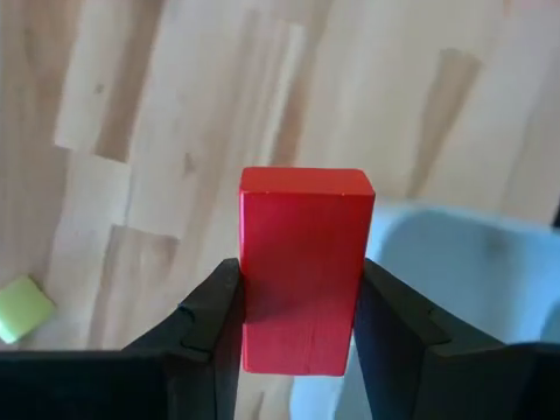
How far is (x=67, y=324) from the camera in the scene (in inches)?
9.53

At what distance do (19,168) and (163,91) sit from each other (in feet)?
0.328

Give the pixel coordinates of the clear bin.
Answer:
(470, 274)

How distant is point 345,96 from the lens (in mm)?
255

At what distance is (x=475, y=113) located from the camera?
27.4cm

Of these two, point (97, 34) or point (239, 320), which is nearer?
point (239, 320)

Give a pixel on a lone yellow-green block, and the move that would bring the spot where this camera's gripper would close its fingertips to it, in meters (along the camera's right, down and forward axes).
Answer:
(15,309), offset (-0.167, 0.041, 0.112)

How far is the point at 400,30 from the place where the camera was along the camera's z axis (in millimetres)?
255

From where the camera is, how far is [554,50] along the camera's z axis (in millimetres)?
278

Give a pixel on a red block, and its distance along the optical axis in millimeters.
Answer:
(308, 274), 93 millimeters

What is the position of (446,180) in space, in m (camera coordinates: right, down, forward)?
(0.120, -0.021, 0.278)

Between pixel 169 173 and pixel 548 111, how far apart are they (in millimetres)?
277

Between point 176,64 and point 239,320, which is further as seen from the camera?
point 176,64

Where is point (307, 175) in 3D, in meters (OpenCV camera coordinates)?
(0.007, -0.008, 0.093)

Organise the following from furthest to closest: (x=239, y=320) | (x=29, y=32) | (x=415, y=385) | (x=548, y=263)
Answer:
(x=548, y=263) > (x=29, y=32) > (x=239, y=320) > (x=415, y=385)

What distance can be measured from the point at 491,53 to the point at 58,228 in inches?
12.38

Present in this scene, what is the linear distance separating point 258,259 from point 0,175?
0.212 meters

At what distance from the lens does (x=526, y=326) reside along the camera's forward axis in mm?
250

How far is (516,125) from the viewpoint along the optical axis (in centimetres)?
28.2

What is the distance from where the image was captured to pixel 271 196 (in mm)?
85
